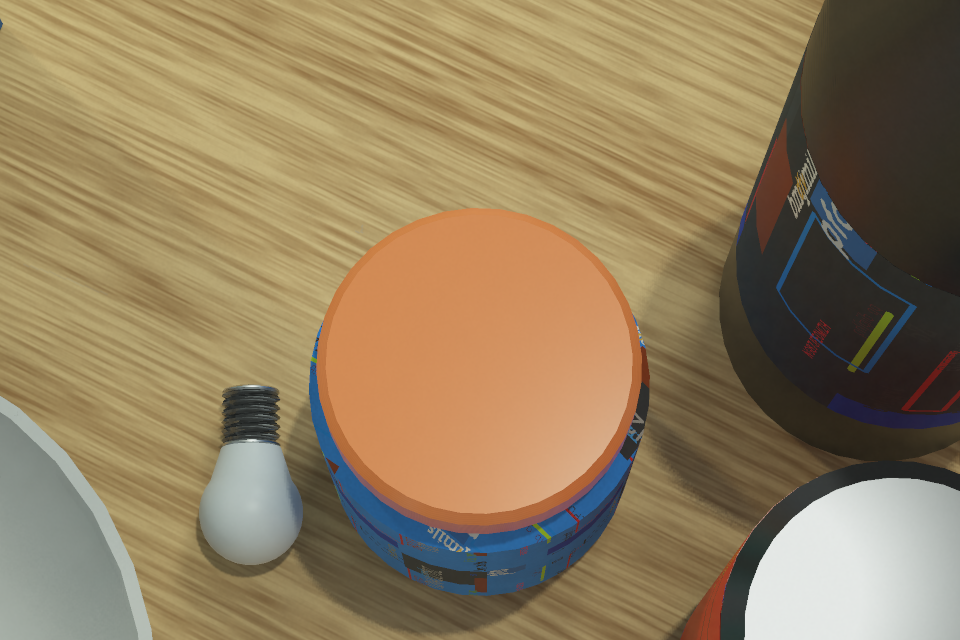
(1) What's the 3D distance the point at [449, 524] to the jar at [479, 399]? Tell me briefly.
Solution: Roughly 2.5 cm.
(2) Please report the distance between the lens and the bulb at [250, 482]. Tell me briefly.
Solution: About 52.6 cm.
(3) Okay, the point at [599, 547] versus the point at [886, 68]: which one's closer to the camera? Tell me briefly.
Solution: Looks like the point at [886, 68].
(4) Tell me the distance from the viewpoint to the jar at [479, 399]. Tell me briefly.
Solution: That's 45.7 cm.
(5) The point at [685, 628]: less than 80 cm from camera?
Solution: yes
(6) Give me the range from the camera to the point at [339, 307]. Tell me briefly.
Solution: Estimated at 46.1 cm.
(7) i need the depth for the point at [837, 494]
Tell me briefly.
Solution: Around 42.5 cm.
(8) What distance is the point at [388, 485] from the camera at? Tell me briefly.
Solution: Depth: 45.3 cm.
